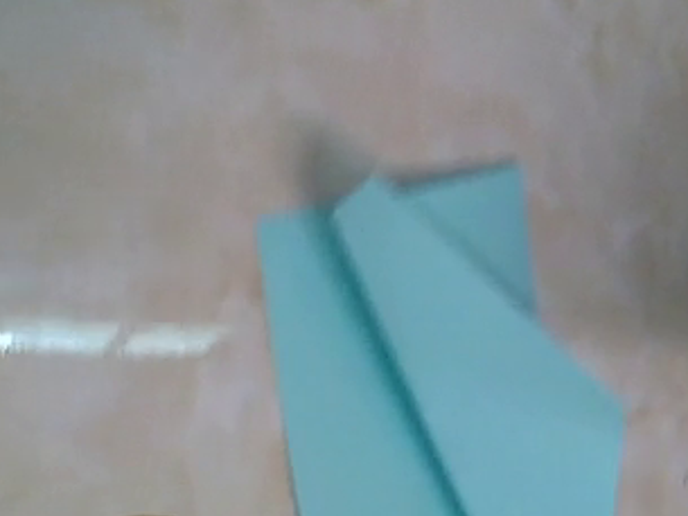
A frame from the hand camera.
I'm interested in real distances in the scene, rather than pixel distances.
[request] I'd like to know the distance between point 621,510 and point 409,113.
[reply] 0.160 metres
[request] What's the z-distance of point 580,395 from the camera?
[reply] 0.276 metres
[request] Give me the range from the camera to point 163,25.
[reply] 0.175 metres
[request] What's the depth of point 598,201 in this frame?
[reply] 0.281 metres
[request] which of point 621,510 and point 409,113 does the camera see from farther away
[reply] Point 621,510
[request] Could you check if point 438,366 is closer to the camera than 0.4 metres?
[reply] Yes
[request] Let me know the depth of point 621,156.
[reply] 0.289 metres
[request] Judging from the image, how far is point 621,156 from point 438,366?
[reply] 0.108 metres
